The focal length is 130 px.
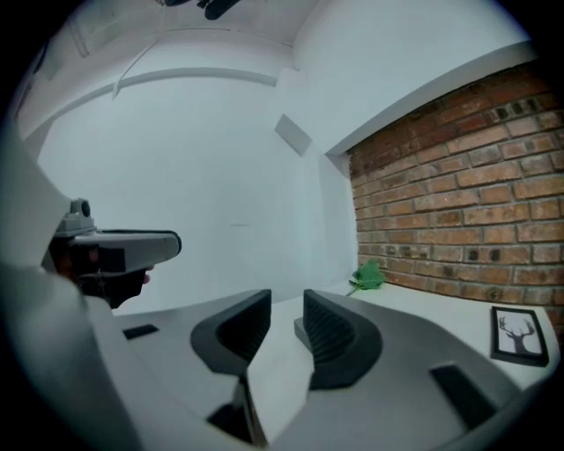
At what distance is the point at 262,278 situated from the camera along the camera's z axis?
60.3 centimetres

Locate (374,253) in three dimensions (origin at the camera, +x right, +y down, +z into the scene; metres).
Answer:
(0.414, 0.140, 0.558)

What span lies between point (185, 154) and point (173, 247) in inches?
26.33

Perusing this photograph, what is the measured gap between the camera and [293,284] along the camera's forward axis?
0.658 meters

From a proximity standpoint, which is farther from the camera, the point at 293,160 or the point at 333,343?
the point at 293,160

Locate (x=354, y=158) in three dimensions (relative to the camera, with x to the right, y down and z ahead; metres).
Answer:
(0.366, -0.352, 0.633)

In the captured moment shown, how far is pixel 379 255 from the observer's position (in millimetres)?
532

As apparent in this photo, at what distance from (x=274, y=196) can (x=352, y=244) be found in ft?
1.572

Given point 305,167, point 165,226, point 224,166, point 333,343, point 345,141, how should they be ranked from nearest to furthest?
1. point 333,343
2. point 165,226
3. point 345,141
4. point 224,166
5. point 305,167

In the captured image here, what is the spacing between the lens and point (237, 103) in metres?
0.636

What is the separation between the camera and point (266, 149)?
680 mm

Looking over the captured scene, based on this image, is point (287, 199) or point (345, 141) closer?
point (345, 141)

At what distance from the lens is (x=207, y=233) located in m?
0.535

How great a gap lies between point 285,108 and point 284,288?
0.954m

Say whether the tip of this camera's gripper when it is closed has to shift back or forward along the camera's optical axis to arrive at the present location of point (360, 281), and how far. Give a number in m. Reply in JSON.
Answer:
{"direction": "forward", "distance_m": 0.366}

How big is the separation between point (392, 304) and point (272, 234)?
0.568m

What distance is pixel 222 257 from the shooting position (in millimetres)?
549

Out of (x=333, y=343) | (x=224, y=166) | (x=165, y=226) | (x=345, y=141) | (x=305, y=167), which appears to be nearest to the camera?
(x=333, y=343)

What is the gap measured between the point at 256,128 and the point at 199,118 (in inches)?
13.10

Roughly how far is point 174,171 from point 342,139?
795mm

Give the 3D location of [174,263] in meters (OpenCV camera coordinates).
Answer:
(-0.484, 0.173, 0.462)

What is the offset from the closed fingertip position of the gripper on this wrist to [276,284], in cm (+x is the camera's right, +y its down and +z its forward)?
(-4.6, 24.7, 51.9)

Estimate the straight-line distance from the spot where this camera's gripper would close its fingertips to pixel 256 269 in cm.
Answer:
53.6

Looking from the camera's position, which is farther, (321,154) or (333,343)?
(321,154)

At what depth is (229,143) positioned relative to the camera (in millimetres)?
606

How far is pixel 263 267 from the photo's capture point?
61.2 centimetres

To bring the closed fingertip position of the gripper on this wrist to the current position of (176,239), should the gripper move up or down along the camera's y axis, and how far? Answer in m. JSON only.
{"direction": "up", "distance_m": 0.038}
